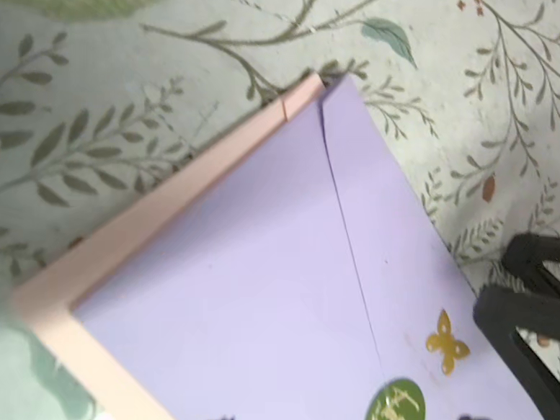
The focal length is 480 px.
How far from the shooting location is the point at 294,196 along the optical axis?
155mm

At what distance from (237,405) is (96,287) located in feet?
0.176

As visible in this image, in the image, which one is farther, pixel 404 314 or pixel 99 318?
pixel 404 314

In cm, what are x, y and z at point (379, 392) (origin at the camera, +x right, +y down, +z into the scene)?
(3.6, 6.1, 17.5)

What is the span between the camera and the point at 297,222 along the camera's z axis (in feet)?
0.511

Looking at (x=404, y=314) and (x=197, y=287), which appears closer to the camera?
(x=197, y=287)

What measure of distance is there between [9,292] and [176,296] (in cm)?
3.9

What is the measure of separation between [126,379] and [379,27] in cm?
12.8

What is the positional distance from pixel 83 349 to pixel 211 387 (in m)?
0.037

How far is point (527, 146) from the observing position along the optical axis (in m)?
0.194

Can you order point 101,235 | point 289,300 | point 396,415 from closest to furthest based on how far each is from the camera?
point 101,235, point 289,300, point 396,415

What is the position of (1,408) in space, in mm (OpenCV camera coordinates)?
(-67, 45, 136)

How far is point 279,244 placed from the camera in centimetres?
15.5

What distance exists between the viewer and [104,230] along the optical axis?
0.139 metres

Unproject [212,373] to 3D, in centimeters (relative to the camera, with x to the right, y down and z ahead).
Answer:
(-1.9, 4.5, 15.2)

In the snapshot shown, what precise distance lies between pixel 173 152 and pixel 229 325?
0.168ft

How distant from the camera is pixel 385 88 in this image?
0.541ft

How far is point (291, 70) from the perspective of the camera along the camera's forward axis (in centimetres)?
15.2

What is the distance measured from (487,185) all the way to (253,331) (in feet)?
0.350

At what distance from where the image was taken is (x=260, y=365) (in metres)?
0.158

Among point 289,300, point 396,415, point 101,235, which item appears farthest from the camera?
point 396,415

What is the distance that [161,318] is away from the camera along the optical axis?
0.479 feet

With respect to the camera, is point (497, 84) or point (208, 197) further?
point (497, 84)
